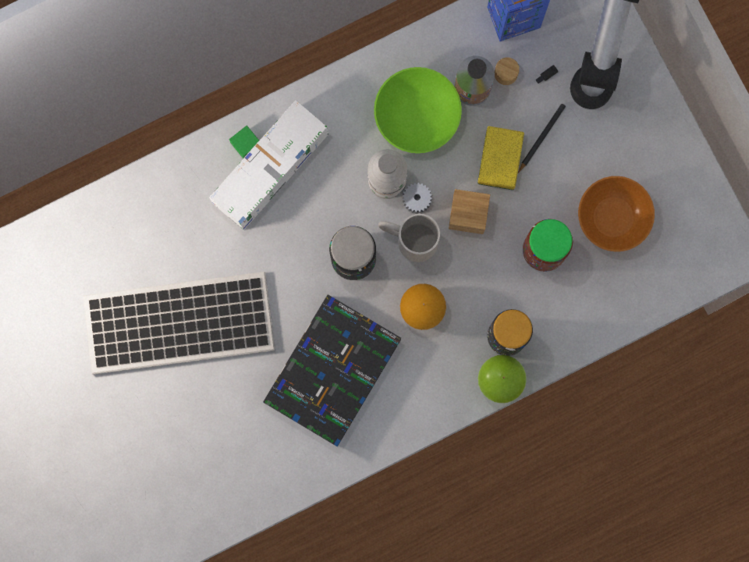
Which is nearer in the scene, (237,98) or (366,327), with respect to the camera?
(366,327)

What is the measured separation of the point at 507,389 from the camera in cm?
306.0

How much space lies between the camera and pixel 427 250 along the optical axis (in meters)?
3.150

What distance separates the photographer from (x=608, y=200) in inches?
124.36

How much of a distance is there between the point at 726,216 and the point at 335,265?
0.659 metres

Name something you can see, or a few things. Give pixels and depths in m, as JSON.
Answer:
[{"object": "block", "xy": [243, 141], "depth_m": 3.137}, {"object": "jar", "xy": [353, 253], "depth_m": 3.015}]

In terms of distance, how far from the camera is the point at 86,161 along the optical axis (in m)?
4.070

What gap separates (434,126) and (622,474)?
3.717ft

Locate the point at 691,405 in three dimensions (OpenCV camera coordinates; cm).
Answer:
(66.5, 26.1, 401.1)

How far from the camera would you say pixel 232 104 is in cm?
408.4

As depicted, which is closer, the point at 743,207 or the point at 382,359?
the point at 382,359

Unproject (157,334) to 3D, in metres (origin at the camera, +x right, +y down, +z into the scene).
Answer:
(-0.355, 0.087, 3.121)

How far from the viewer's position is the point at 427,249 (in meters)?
3.150

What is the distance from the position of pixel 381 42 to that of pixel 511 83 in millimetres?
228

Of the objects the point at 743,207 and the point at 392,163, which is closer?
the point at 392,163

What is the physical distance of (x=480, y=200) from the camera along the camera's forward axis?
310.4 cm

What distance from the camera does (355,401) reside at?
121.76 inches

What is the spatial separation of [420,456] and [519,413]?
0.225 m
